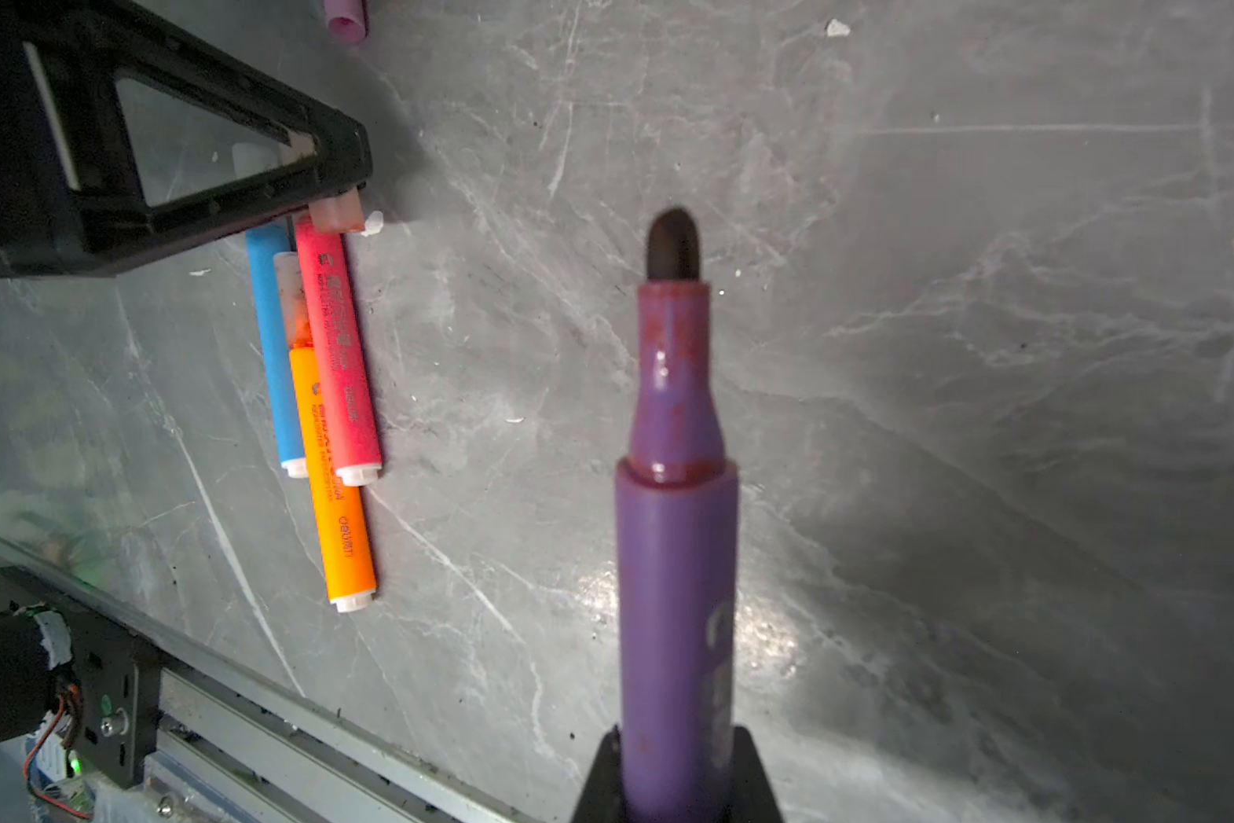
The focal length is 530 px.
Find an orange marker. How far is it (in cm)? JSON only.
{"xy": [334, 490], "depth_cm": 20.4}
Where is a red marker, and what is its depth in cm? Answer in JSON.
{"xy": [339, 359], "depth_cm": 20.1}
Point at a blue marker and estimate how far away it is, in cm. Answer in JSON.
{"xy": [274, 351], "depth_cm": 21.4}
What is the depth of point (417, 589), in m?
0.202
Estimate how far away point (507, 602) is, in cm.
18.4
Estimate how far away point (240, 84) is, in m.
0.149
